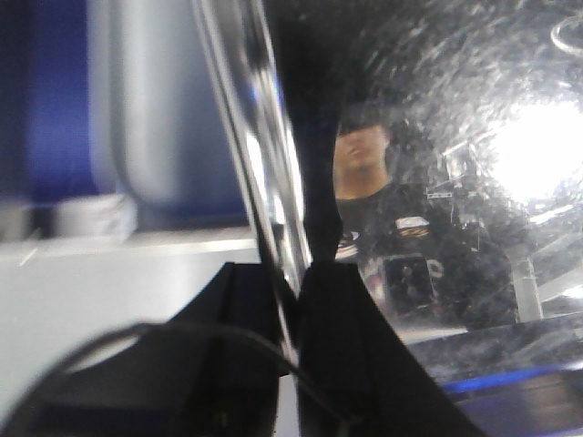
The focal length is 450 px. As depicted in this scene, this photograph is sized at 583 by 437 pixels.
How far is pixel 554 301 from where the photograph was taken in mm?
167

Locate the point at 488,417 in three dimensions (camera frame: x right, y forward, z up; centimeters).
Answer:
(8.8, 19.1, -9.3)

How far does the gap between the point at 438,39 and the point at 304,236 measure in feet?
0.261

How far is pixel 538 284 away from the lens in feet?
0.543

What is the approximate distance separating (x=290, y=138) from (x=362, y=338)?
8.7cm

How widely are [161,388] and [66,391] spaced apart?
12 millimetres

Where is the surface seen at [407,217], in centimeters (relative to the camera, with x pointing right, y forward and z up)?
(4.5, 16.0, -0.7)

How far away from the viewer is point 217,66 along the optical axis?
0.168 meters

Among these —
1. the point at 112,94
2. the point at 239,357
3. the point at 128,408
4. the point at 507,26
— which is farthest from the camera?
the point at 112,94

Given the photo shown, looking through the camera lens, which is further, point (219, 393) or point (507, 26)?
point (507, 26)

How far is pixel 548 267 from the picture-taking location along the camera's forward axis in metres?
0.164

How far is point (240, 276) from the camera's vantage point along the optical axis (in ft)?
0.336

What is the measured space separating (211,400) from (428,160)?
4.56 inches

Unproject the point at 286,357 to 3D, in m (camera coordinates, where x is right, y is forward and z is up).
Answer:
(0.001, 0.081, -0.029)

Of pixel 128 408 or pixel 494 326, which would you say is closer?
pixel 128 408

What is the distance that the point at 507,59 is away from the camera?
15.1 centimetres

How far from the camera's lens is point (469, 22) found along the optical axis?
0.149 meters

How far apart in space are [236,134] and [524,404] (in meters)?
0.162

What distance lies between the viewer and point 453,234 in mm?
162

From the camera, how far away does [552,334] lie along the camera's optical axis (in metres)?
0.169

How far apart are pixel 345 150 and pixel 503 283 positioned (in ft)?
0.253

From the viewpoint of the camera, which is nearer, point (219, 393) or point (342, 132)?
point (219, 393)

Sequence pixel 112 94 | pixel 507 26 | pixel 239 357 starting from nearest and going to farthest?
1. pixel 239 357
2. pixel 507 26
3. pixel 112 94
